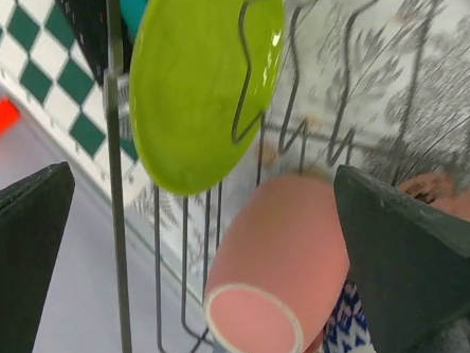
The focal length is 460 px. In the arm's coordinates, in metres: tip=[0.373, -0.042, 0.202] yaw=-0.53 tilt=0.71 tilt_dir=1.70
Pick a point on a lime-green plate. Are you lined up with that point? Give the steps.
Lime-green plate: at (186, 70)
Going straight down, the gripper lands at: (333, 66)
Gap right in the picture ≈ -0.049 m
Gap up in the picture ≈ 0.014 m
Picture right, in the arm's axes = (cos(yaw), sin(yaw)) = (cos(-0.53), sin(-0.53)) = (0.863, -0.506)
Picture up, in the arm's axes = (-sin(yaw), cos(yaw)) = (0.506, 0.863)
Move = gap right × picture right + gap up × picture up = -0.049 × (0.863, -0.506) + 0.014 × (0.506, 0.863) = (-0.035, 0.037) m
Goal = tip + move = (0.373, -0.042) + (-0.035, 0.037) = (0.338, -0.005) m
Distance to move = √((-0.035)² + 0.037²) = 0.051 m
Lined up (within 0.02 m)? 0.051 ≥ 0.02, so no
